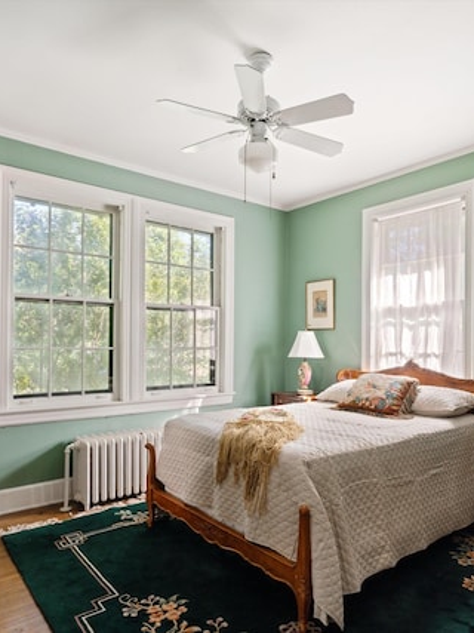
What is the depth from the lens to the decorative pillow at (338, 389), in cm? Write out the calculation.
Edges: (323, 401), (355, 379)
Actual span parallel to the image plane ≈ 34.5 cm
Span in pixels = √((355 - 323)² + (401 - 379)²) = 39 px
Focal length ≈ 450 px
Depth = focal length · actual span / span in pixels = 450 · 34.5 / 39 = 398.1 cm
